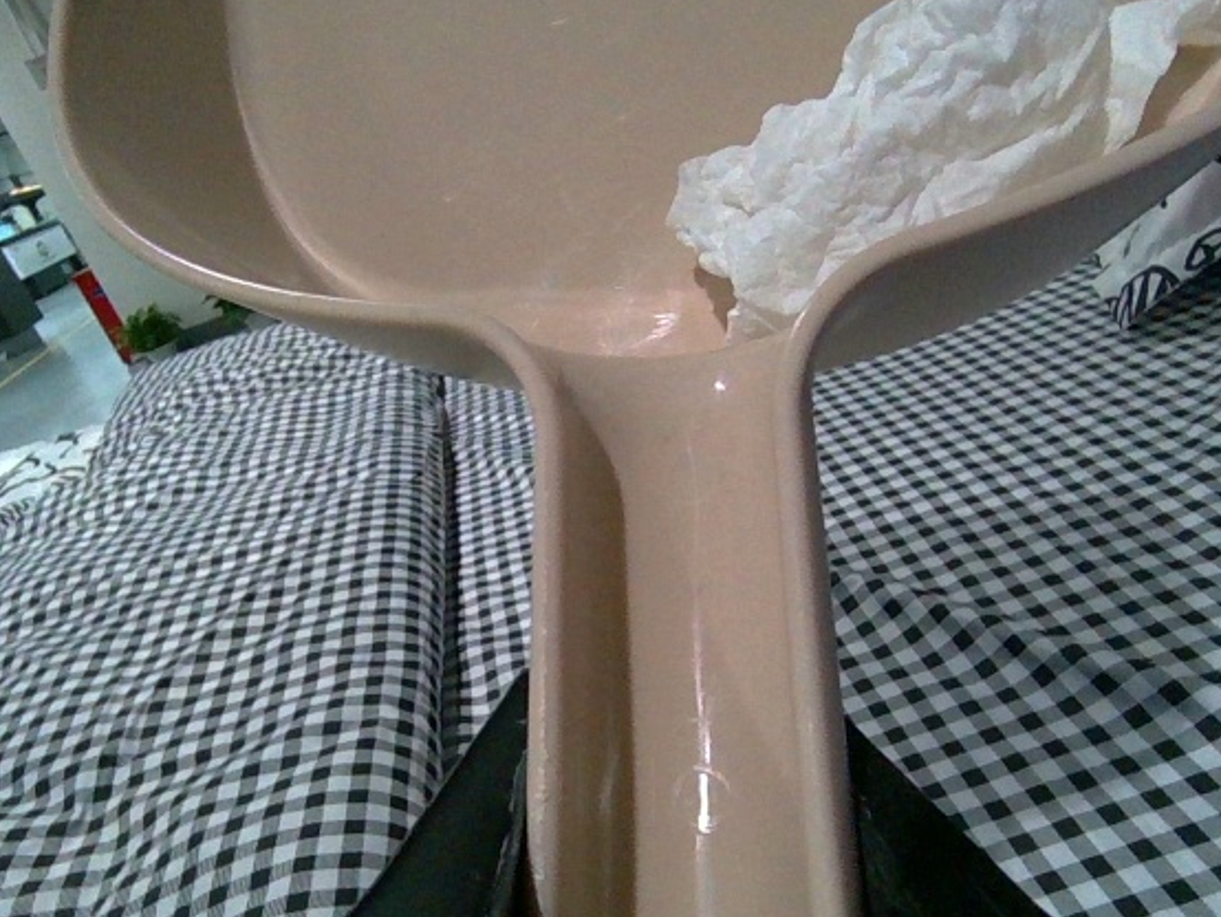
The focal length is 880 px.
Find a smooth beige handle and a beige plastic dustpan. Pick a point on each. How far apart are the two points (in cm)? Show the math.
Smooth beige handle: pixel (688, 794), depth ≈ 8.5 cm
Beige plastic dustpan: pixel (415, 166), depth ≈ 19.2 cm
Offset across the image ≈ 11.3 cm
Depth offset = 19.2 − 8.5 = 10.7 cm
Distance = √(offset across the image² + depth offset²) = √(11.3² + 10.7²) = 15.6 cm
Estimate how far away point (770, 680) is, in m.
0.085
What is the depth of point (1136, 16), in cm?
12.9
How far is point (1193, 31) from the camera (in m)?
0.125
